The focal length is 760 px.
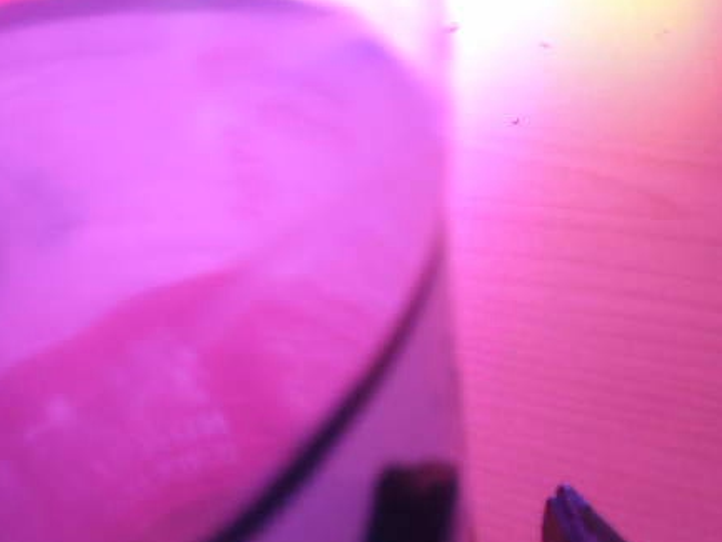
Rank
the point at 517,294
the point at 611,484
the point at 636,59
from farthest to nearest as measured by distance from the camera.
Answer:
1. the point at 636,59
2. the point at 517,294
3. the point at 611,484

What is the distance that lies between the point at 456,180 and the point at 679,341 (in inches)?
3.43

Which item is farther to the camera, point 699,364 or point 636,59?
point 636,59

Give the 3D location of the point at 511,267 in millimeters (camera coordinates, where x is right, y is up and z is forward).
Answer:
(43, 1, 218)

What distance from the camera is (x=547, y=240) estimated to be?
8.80 inches

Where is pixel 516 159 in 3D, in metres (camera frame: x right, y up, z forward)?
(0.052, 0.037, 0.253)

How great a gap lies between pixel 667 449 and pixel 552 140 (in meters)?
0.119

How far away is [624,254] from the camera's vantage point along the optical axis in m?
0.217

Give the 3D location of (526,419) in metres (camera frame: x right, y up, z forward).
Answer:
(0.039, -0.035, 0.182)

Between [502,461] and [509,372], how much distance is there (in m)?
0.025

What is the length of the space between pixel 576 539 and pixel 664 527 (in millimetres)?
79

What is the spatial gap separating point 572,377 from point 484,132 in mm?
108

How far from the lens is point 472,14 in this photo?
330mm

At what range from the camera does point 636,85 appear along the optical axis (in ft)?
0.904

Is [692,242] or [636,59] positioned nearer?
[692,242]

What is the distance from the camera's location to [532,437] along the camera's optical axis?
17.9 centimetres

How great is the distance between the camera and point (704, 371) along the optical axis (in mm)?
187

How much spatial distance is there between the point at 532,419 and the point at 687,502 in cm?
3.6

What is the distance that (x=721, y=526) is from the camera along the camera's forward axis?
0.526 feet

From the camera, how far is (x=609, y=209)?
230 millimetres

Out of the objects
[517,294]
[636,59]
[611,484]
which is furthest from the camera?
[636,59]

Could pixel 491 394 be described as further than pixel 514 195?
No

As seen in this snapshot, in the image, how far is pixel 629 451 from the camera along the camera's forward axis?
174 millimetres
